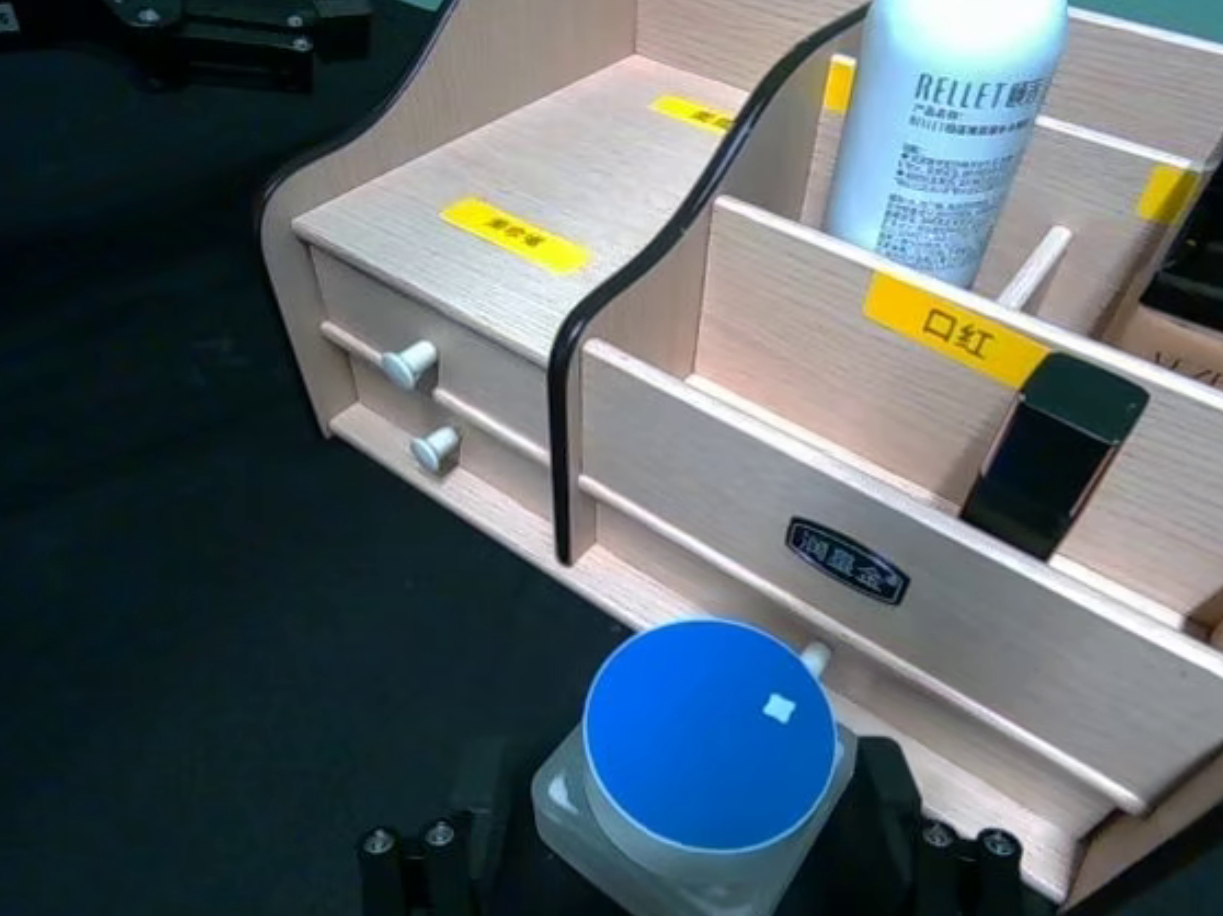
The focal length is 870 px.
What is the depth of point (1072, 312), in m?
0.248
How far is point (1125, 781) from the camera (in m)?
0.184
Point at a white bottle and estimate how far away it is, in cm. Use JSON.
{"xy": [965, 40], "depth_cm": 18.0}
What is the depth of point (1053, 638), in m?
0.173
